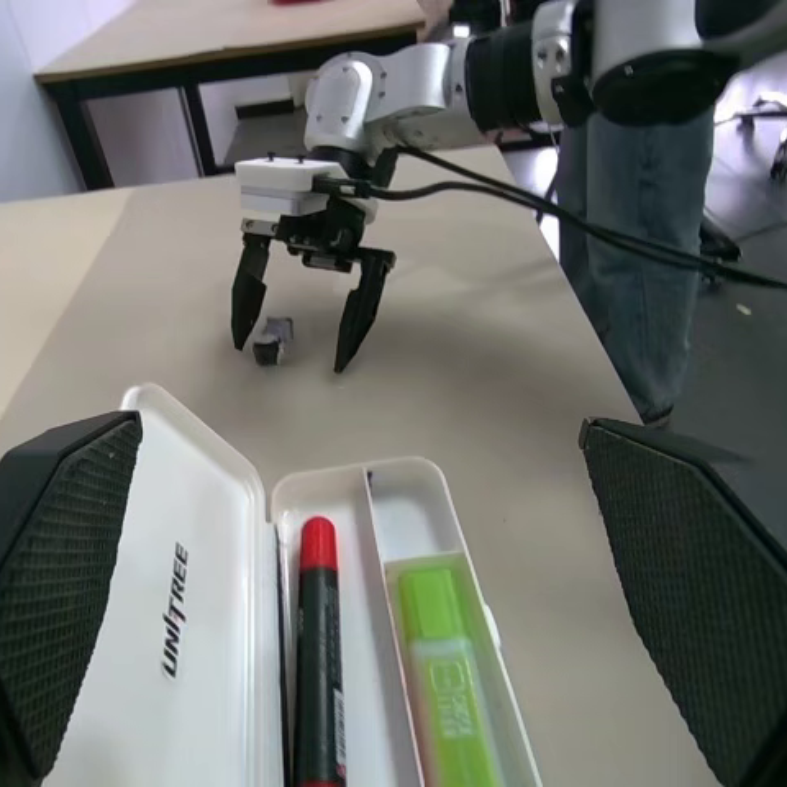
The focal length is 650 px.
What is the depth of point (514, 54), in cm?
33.4
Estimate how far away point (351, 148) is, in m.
0.385
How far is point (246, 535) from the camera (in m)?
0.293
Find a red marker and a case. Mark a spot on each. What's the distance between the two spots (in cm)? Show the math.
Red marker: pixel (317, 700), depth ≈ 23.2 cm
Case: pixel (182, 704), depth ≈ 20.7 cm
Gap across the image ≈ 4.4 cm
Depth gap = 23.2 − 20.7 = 2.5 cm
Distance = √(gap across the image² + depth gap²) = √(4.4² + 2.5²) = 5.1 cm
